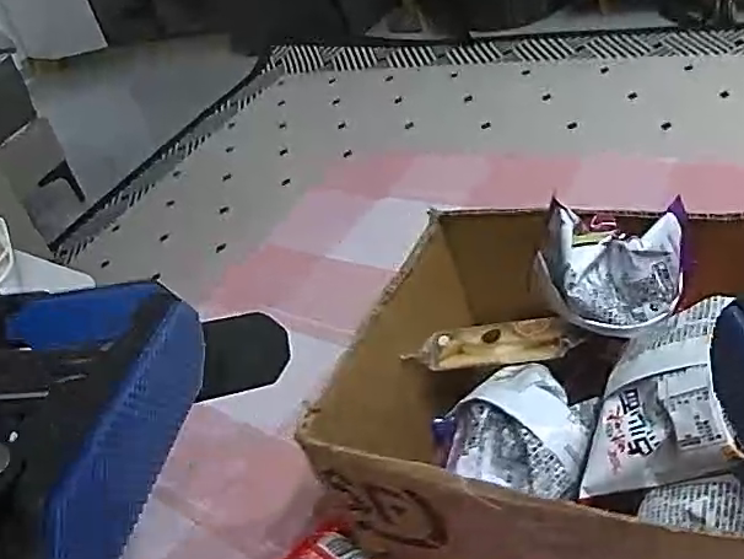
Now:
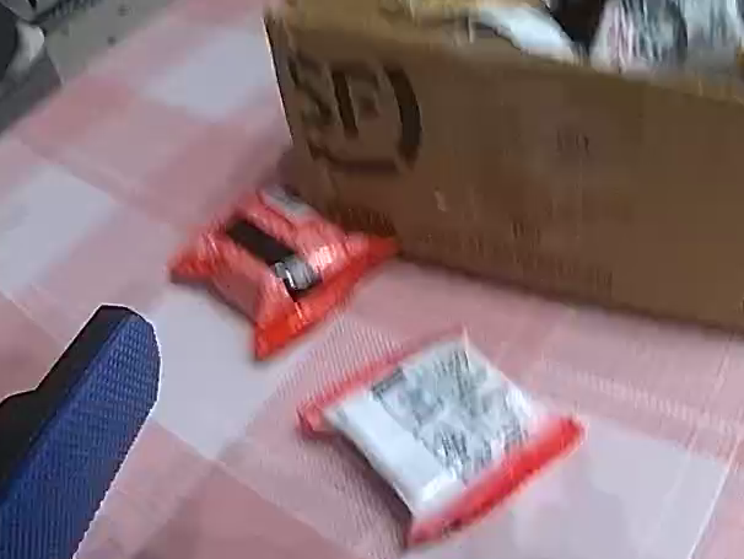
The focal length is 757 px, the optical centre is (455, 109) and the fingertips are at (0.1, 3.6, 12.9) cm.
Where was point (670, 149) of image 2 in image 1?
[660, 550]
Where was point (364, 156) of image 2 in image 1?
[402, 535]
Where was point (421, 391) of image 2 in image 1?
out of view
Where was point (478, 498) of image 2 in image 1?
out of view
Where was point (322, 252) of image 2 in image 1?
out of view
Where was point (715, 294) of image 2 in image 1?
out of view
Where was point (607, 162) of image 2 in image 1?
[608, 553]
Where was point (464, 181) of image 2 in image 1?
out of view
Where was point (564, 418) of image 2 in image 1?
out of view
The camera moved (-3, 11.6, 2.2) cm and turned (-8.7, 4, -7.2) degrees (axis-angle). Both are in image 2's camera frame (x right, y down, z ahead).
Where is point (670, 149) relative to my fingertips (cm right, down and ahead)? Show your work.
In image 1: (660, 550)
Lens distortion: too large to triangulate
Estimated depth ≈ 22.6 cm
Right of the camera ≈ 6.6 cm
Down from the camera ≈ 1.2 cm
Offset = (right, down, depth) − fingertips = (6.6, 1.2, 22.6) − (0.1, 3.6, 12.9) = (6.5, -2.4, 9.7) cm
Between the fingers? no
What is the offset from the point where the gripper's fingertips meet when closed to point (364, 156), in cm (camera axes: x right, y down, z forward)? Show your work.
In image 1: (402, 535)
Lens distortion: too large to triangulate
Estimated depth ≈ 29.1 cm
Right of the camera = (x − centre x) × depth / focal length = (364 − 455) × 29.1 / 757 = -3.5 cm
Down from the camera = (y − centre y) × depth / focal length = (156 − 109) × 29.1 / 757 = 1.8 cm
Offset = (right, down, depth) − fingertips = (-3.5, 1.8, 29.1) − (0.1, 3.6, 12.9) = (-3.6, -1.8, 16.2) cm
Between the fingers? no
